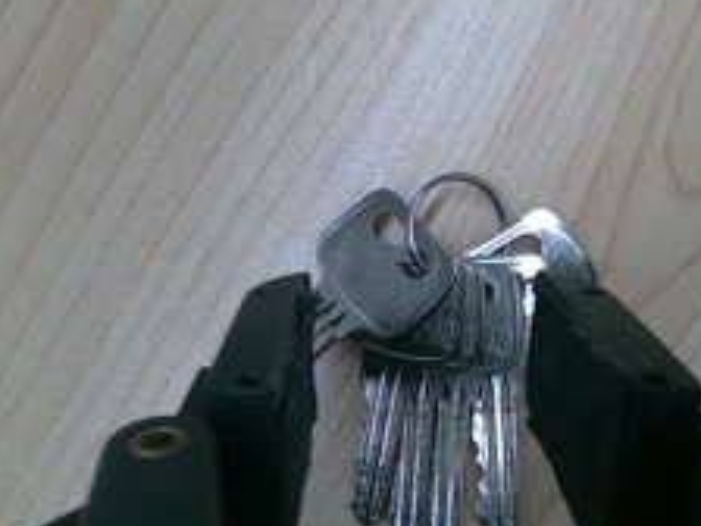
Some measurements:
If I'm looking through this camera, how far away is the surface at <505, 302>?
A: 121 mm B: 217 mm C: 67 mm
A
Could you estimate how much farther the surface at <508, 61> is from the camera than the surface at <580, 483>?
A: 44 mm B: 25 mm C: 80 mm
A
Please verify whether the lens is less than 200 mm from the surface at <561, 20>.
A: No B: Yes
B
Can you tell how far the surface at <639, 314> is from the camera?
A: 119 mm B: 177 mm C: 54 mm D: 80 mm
A
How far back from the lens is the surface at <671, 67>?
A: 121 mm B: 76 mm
A
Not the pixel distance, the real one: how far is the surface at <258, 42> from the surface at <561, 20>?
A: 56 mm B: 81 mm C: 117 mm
A
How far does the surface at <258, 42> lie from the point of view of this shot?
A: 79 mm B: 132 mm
B
